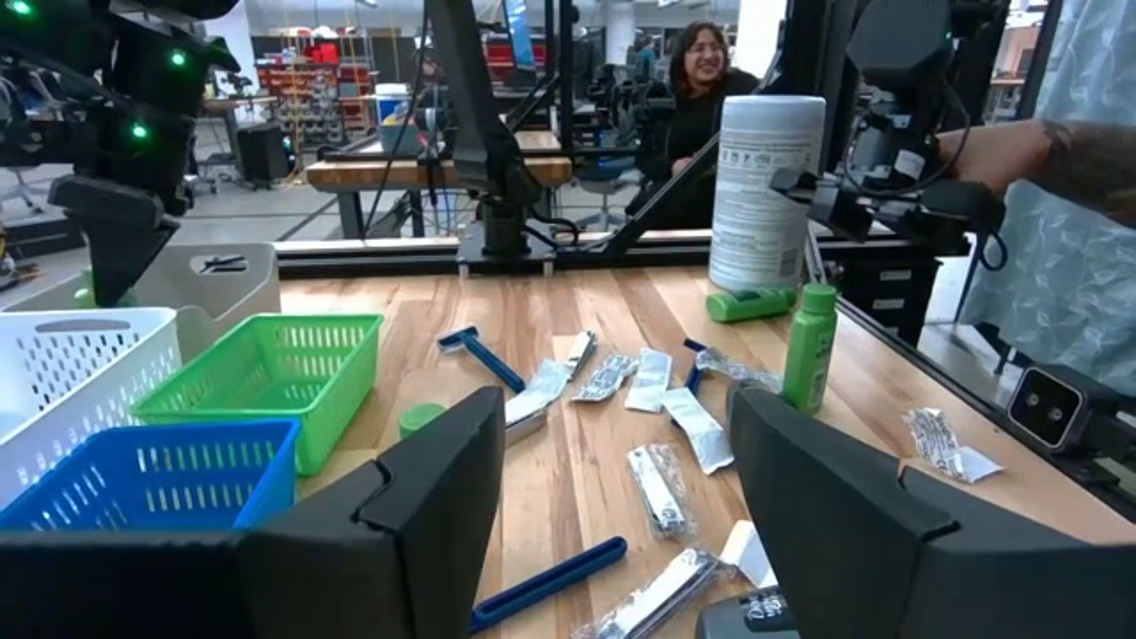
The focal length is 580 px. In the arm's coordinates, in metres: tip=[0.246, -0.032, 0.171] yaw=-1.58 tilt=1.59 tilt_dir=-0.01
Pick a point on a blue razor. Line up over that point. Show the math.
Blue razor: pixel (481, 357)
Where the gripper would land: below the picture
Offset right in the picture ≈ -0.089 m
Offset up in the picture ≈ 0.373 m
Picture right, in the arm's axes = (cos(yaw), sin(yaw)) = (cos(-1.58), sin(-1.58)) = (-0.009, -1.000)
Picture up, in the arm's axes = (-sin(yaw), cos(yaw)) = (1.000, -0.009)
Move = offset right × picture right + offset up × picture up = -0.089 × (-0.009, -1.000) + 0.373 × (1.000, -0.009) = (0.374, 0.086) m
Goal = tip + move = (0.246, -0.032) + (0.374, 0.086) = (0.620, 0.054) m
Length of the move = √(0.374² + 0.086²) = 0.384 m
Already lined up (within 0.02 m)? 0.384 ≥ 0.02, so no
